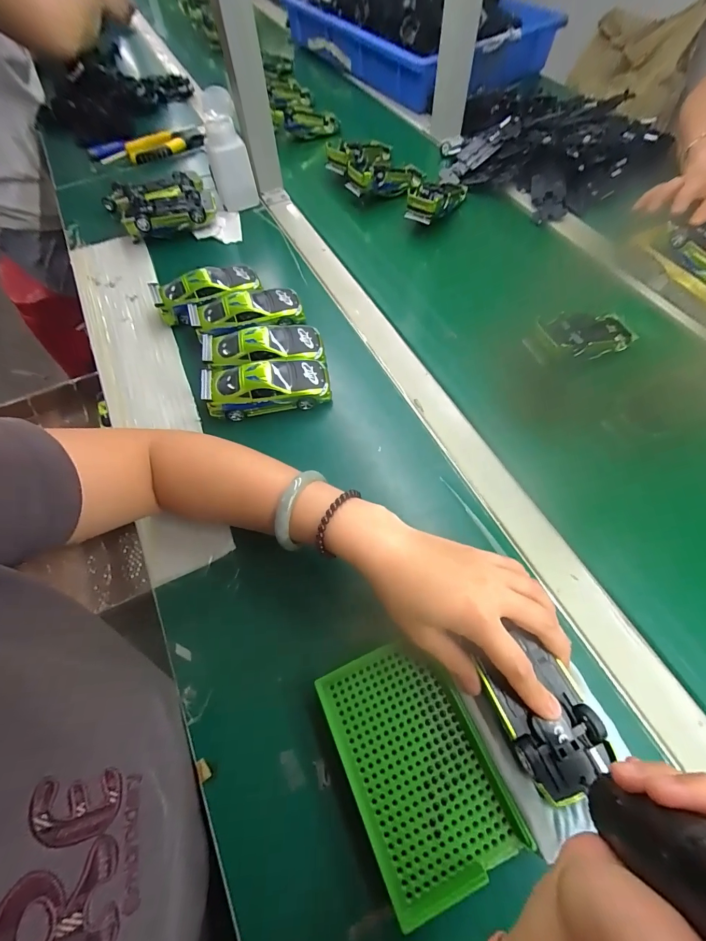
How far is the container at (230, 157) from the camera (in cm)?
55.7
